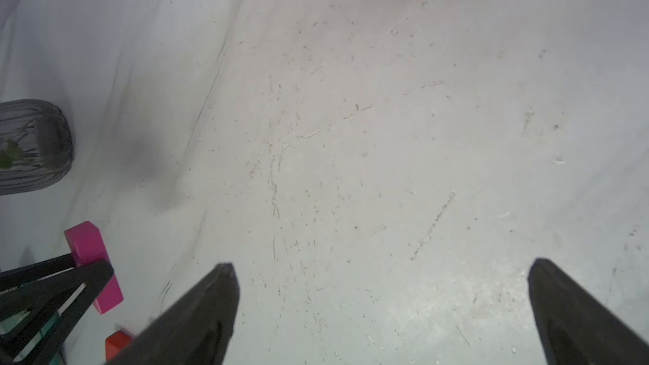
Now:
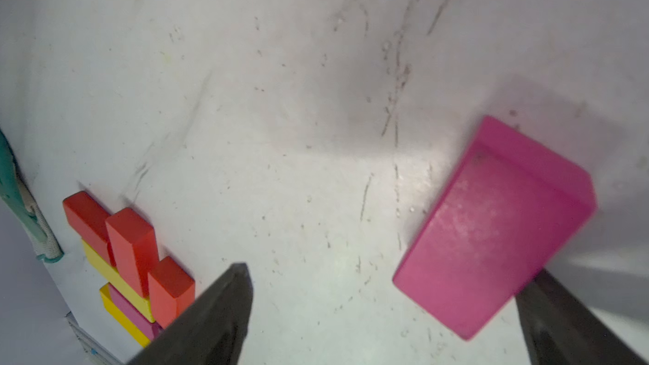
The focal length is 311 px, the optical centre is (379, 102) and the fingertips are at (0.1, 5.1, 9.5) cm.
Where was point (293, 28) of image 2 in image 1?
[238, 180]
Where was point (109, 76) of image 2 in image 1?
[153, 230]
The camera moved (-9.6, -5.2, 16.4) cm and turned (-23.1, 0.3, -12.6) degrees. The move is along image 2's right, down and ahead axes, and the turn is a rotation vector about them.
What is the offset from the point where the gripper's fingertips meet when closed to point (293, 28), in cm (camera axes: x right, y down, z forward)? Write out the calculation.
In image 1: (238, 180)
Lens distortion: small
Without the rotation = (238, 180) rotated by (23.1, -0.3, 12.6) degrees = (236, 21)
Disparity in x = 236 - 293 = -57 px
Pixels from centre = 236 - 379 = -143 px
Depth = (focal length * move right - pixels from centre * move ahead) / disparity = (311 * (-9.6) - (-143) * 16.4) / (-57) = (-2985.6 - (-2345.2)) / (-57) = -640.4 / (-57) = 11.2 cm
Right of the camera: about -3.1 cm
Down from the camera: about -2.5 cm
Offset = (right, down, depth) - fingertips = (-3.1, -2.5, 11.2) - (0.1, 5.1, 9.5) = (-3.2, -7.6, 1.7) cm
Would the fingertips close on that exact spot? no
